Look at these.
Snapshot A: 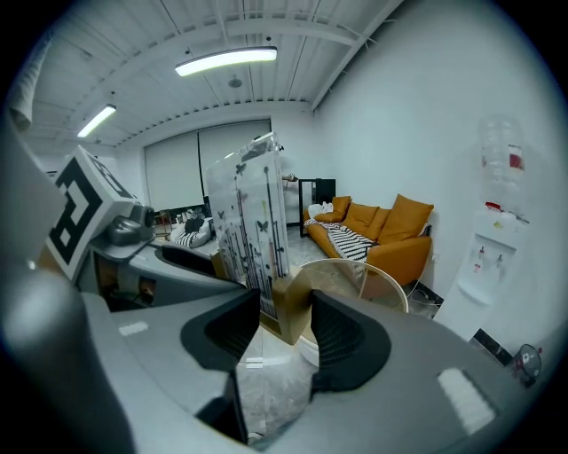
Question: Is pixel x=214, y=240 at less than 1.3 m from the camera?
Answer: No.

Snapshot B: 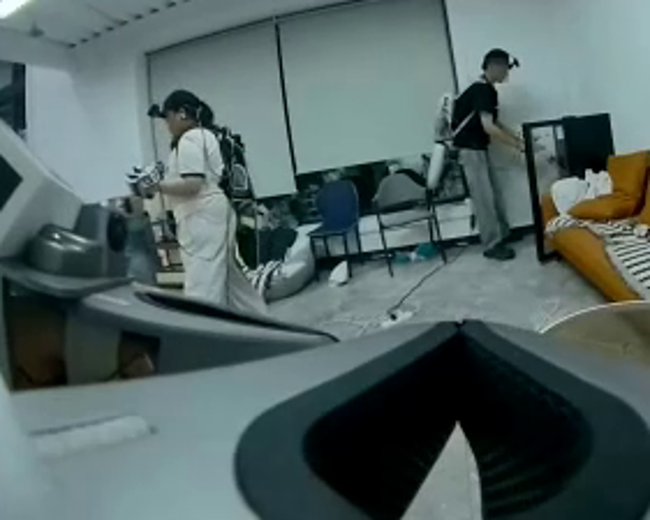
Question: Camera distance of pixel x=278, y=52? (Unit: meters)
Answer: 3.1 m.

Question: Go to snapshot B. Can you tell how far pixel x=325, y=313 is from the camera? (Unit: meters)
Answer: 2.4 m.

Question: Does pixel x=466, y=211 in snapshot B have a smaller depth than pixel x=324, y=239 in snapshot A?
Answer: No.

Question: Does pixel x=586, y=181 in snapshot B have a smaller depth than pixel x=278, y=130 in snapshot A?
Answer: Yes.

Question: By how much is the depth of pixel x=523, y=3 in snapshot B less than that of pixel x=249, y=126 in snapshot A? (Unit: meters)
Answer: 0.4 m.

